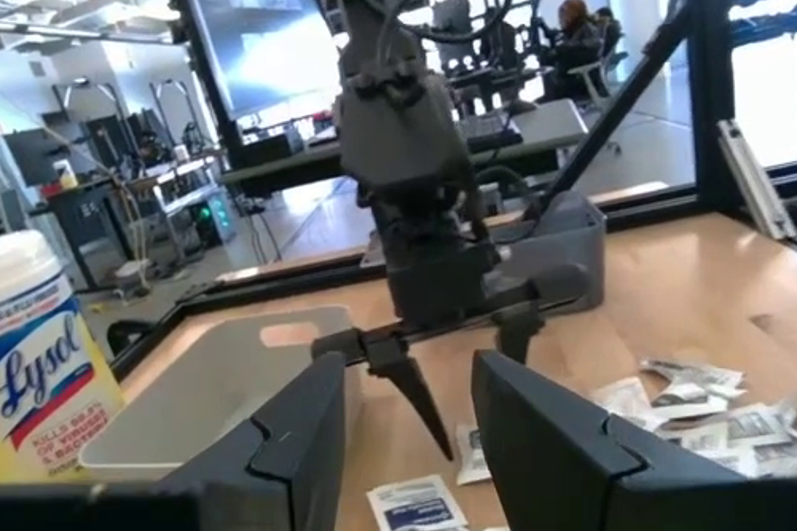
The longest side of the white packet @ <413, 503> is approximately 4.8cm.
Measured from the camera, the white packet @ <413, 503> is 30.7cm away.
